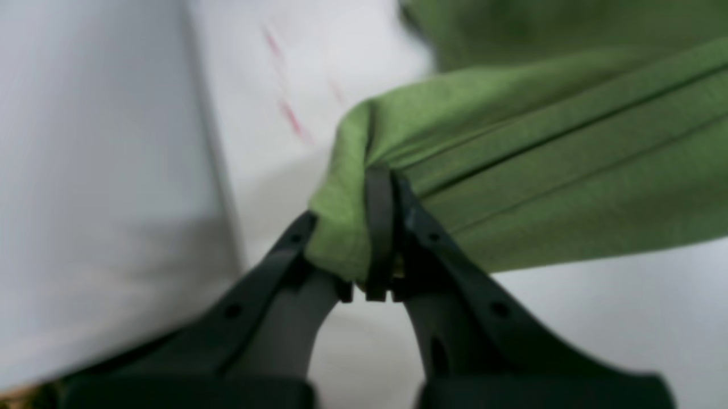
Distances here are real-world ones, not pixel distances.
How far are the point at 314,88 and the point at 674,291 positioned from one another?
15.44 inches

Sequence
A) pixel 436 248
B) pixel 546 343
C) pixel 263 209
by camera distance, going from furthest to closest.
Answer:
pixel 263 209
pixel 436 248
pixel 546 343

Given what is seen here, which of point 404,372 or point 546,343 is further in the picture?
point 404,372

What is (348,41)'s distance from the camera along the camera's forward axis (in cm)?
35.4

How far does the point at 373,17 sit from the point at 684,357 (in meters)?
0.393

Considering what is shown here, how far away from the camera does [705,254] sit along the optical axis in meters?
0.196

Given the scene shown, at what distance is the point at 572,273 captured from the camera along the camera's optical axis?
24.1 cm

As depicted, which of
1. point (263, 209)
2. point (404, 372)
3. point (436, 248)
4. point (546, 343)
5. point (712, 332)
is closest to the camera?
point (546, 343)

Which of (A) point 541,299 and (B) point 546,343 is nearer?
(B) point 546,343

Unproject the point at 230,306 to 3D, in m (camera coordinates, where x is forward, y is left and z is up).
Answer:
(0.065, 0.029, -0.021)

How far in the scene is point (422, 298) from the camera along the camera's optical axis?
9.0cm

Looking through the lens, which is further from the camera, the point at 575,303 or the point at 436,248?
the point at 575,303

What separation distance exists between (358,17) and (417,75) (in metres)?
0.105

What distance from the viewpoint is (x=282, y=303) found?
71 mm

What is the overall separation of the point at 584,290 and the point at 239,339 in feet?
0.872

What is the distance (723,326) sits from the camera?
0.631 ft

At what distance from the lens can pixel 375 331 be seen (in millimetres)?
354

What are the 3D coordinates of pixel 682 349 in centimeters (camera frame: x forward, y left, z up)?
(20.5, -21.2, -9.6)

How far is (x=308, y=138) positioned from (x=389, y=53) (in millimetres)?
144

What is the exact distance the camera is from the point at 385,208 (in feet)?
0.317

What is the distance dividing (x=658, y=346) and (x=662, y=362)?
0.011m

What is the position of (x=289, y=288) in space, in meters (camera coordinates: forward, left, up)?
(0.075, 0.019, -0.020)

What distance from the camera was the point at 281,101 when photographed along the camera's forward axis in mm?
427
